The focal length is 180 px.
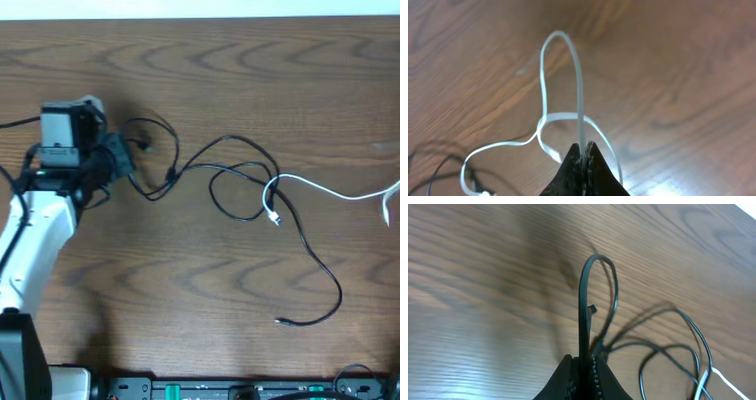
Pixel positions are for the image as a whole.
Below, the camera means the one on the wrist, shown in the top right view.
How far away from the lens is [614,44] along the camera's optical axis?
1.049ft

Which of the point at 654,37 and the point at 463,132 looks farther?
the point at 463,132

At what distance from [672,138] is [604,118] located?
0.12 meters

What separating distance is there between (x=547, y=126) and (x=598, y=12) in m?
0.23

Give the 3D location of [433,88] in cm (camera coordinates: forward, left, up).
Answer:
(37.1, 31.1, 1.8)

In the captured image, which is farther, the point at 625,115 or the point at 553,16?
the point at 553,16

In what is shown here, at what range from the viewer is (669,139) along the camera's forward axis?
0.30m

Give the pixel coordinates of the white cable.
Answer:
[579,93]

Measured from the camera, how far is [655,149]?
1.003 feet

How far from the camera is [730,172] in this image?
11.36 inches

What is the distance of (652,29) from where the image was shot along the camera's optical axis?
0.31 metres

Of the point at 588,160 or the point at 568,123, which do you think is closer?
the point at 588,160

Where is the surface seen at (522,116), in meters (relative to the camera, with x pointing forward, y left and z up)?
(0.341, 0.112, -0.038)

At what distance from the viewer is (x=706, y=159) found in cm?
29.4

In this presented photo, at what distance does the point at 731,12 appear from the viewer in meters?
0.29

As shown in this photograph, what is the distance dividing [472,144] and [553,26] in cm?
28.6

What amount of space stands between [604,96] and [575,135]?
0.09m

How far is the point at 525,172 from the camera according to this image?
33.8cm
